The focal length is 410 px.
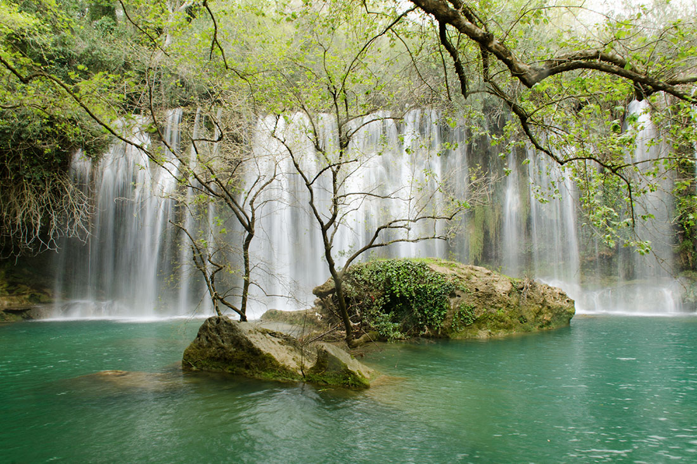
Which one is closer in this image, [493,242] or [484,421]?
[484,421]

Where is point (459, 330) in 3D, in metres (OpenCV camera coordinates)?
(2.72, 2.42, 10.20)

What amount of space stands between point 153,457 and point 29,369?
533 cm

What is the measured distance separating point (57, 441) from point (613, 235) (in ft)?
19.4

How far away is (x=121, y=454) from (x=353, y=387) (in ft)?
9.68

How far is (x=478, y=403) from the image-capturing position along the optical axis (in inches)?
209

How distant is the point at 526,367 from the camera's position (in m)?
7.10

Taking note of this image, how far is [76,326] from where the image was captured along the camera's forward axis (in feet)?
45.0

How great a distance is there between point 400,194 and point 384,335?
9.53 metres

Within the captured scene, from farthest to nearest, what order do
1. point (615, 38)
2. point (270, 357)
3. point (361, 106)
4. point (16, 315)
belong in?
point (16, 315), point (361, 106), point (270, 357), point (615, 38)

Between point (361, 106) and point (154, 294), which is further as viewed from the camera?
point (154, 294)

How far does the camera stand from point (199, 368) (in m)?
7.08

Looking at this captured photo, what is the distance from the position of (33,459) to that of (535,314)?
10.7 meters

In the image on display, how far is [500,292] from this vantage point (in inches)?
415

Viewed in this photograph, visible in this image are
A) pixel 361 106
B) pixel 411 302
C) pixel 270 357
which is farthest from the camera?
pixel 411 302

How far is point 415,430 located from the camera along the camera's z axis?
447 centimetres

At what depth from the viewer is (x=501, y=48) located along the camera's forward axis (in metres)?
3.76

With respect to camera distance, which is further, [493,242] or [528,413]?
[493,242]

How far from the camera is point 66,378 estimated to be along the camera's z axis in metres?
6.79

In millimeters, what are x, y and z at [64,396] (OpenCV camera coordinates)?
(-3947, 2293, 5766)

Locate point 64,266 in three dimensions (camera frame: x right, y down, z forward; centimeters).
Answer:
(-1224, 150, 1788)

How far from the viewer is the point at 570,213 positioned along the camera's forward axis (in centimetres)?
1862

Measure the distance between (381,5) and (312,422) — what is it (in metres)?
12.1
